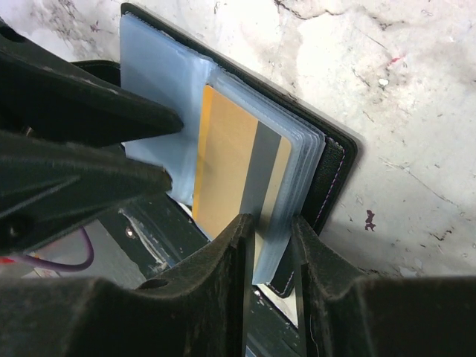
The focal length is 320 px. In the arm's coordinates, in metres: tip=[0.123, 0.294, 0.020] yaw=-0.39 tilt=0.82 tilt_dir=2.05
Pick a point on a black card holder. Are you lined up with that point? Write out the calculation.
Black card holder: at (338, 156)
Where the gripper would land, going straight down: (272, 221)
Error right in the image ≈ 0.029 m
Error up in the image ≈ 0.036 m
Image right, in the arm's axes = (cos(yaw), sin(yaw)) = (cos(-0.39), sin(-0.39)) = (0.925, -0.380)
Image up, in the arm's axes = (-sin(yaw), cos(yaw)) = (0.380, 0.925)
Move = error right * image right + error up * image up = 0.029 * (0.925, -0.380) + 0.036 * (0.380, 0.925) = (0.041, 0.022) m
Goal = tip + move = (0.123, 0.294) + (0.041, 0.022) = (0.164, 0.316) m
Distance to move = sqrt(0.041^2 + 0.022^2) = 0.047 m
Lined up (within 0.02 m)? 0.047 >= 0.02, so no
